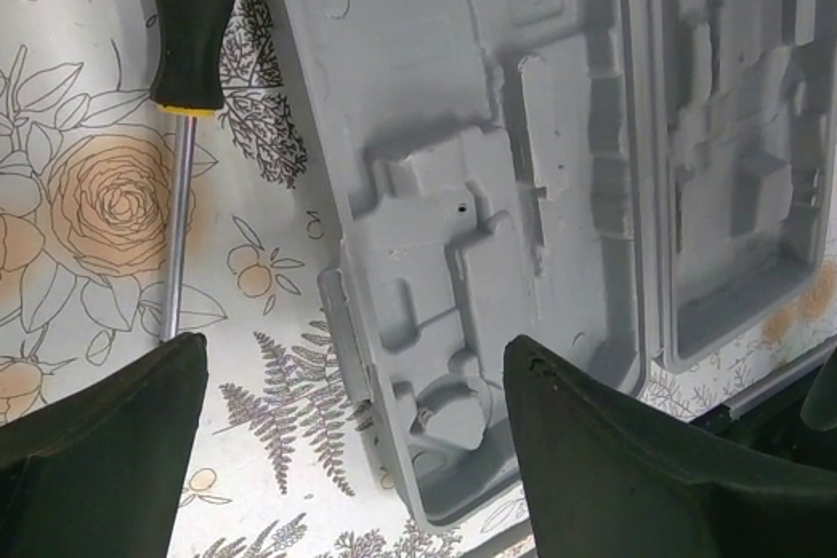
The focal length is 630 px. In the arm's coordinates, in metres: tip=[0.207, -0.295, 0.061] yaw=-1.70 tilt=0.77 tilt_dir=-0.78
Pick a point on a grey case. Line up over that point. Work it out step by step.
Grey case: pixel (565, 95)
Where the gripper would land: (271, 290)
Offset right in the picture ≈ 0.100 m
Offset up in the picture ≈ 0.057 m
Picture right, in the arm's axes = (cos(yaw), sin(yaw)) = (cos(-1.70), sin(-1.70)) = (-0.129, -0.992)
Picture up, in the arm's axes = (-sin(yaw), cos(yaw)) = (0.992, -0.129)
Move = offset right * picture right + offset up * picture up = 0.100 * (-0.129, -0.992) + 0.057 * (0.992, -0.129) = (0.044, -0.107) m
Goal = tip + move = (0.207, -0.295) + (0.044, -0.107) = (0.251, -0.402) m
Distance to move = sqrt(0.044^2 + (-0.107)^2) = 0.116 m
Lined up already (within 0.02 m)? 0.116 >= 0.02, so no
